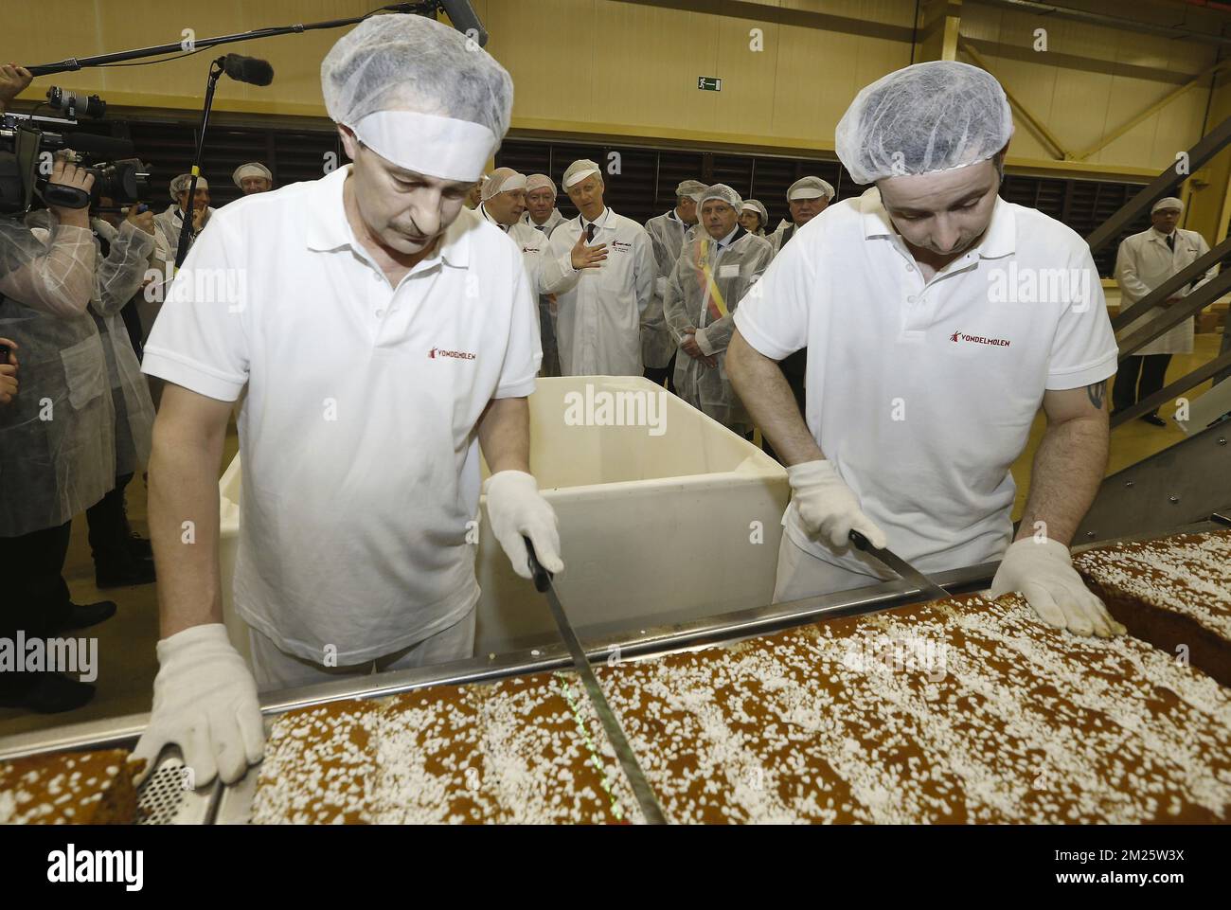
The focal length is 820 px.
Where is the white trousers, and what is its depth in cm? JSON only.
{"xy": [404, 659], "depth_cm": 142.1}
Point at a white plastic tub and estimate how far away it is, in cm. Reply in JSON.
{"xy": [618, 515], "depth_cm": 182.9}
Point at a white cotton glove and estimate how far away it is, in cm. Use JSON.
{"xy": [204, 707], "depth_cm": 96.7}
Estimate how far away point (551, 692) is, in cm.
106.2
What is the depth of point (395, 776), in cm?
94.1
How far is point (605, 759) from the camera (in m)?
0.968
